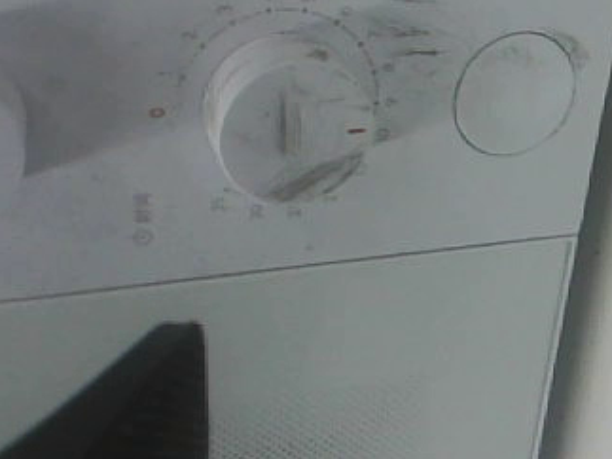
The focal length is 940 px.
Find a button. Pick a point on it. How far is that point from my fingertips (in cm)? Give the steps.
Where the fingertips would meet: pixel (436, 387), depth ≈ 12.0 cm
Button: pixel (516, 93), depth ≈ 24.8 cm
Forward = object depth - fingertip depth = 24.8 - 12.0 = 12.8 cm
Right of the fingertips ≈ 2.1 cm
Down from the fingertips ≈ -4.4 cm
Total distance = √(forward² + right² + down²) = √(12.8² + 2.1² + (-4.4)²) = 13.7 cm
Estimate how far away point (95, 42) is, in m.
0.204
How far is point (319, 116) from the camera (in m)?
0.212
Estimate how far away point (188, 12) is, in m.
0.208
